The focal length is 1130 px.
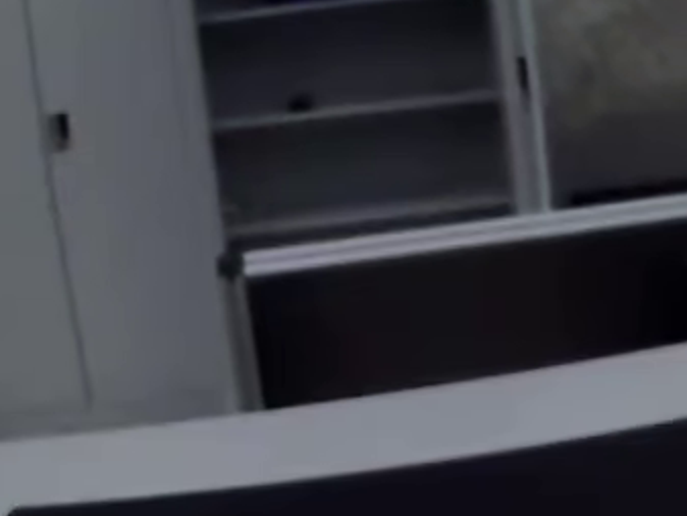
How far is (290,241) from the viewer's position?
3.80 metres

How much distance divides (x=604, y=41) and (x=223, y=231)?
160.1 centimetres

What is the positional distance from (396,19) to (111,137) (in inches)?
42.16

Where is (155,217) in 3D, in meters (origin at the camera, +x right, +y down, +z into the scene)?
(-0.596, -0.129, 3.547)

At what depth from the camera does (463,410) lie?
1.07 metres

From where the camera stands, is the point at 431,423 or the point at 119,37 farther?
the point at 119,37

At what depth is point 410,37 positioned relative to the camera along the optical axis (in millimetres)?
3835

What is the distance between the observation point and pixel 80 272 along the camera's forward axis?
3574mm

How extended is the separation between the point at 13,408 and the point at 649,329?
2.53m

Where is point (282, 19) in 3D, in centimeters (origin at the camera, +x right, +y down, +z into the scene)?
(-21.1, -82.2, 381.7)

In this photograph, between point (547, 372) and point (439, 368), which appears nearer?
point (547, 372)

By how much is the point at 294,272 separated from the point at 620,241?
50.7cm

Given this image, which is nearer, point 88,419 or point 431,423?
point 431,423

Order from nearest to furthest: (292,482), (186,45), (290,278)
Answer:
(292,482), (290,278), (186,45)

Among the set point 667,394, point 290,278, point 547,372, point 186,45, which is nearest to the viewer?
point 667,394

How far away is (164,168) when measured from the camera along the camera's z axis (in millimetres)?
3523

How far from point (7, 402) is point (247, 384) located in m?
2.17

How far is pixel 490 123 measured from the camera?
385.9cm

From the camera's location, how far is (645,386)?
1062mm

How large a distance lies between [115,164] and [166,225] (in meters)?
0.26

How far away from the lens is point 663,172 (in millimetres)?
4135

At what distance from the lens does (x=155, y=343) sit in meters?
3.61

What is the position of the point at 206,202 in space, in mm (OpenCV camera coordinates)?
(-431, -173, 3541)
